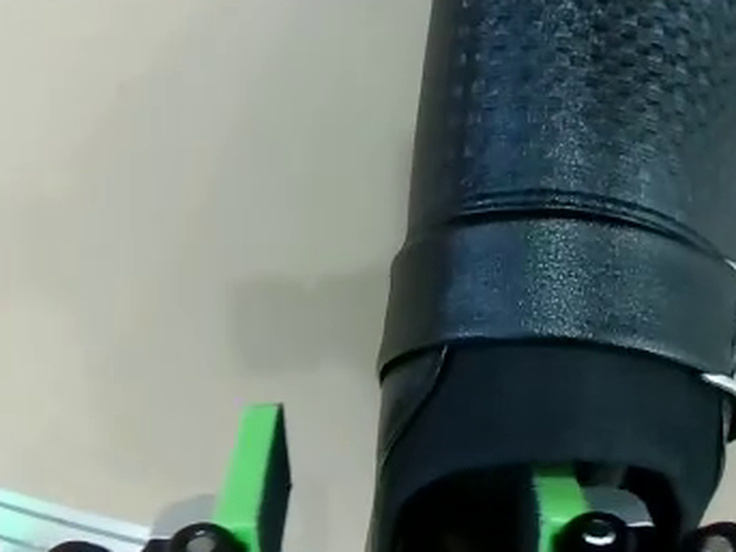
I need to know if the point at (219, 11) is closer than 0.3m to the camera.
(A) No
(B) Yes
(B)
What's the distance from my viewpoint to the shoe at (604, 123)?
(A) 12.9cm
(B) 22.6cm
(A)
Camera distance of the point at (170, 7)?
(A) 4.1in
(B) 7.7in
(B)
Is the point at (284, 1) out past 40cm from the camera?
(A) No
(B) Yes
(A)
